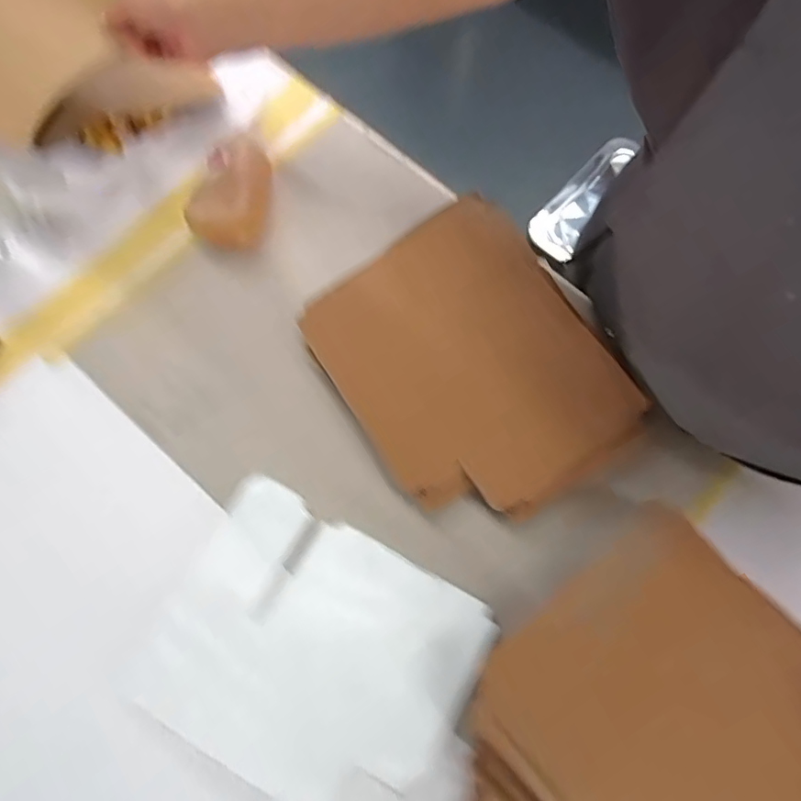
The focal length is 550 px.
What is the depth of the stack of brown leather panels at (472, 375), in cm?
49.6
